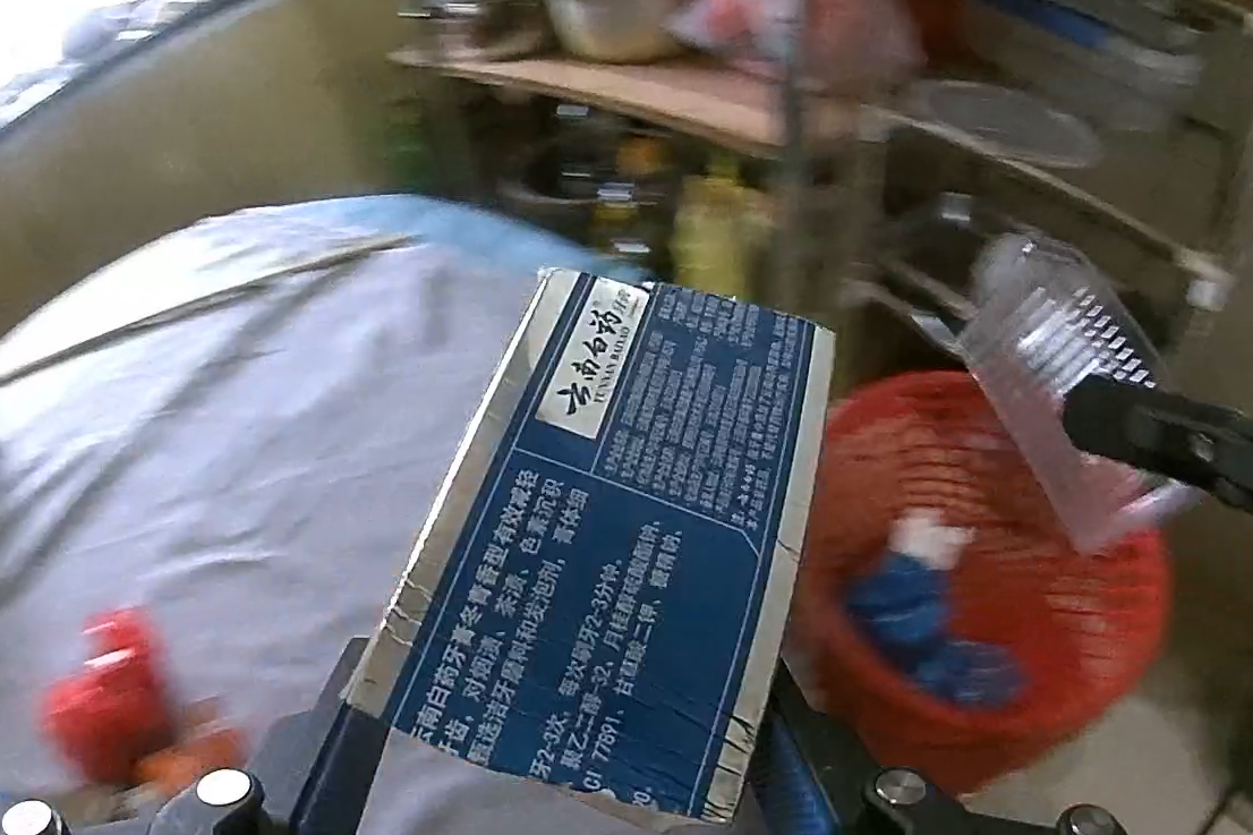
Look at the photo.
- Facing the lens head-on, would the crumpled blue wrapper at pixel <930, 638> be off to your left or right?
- Left
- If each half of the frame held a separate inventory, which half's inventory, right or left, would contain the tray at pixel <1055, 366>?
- Right
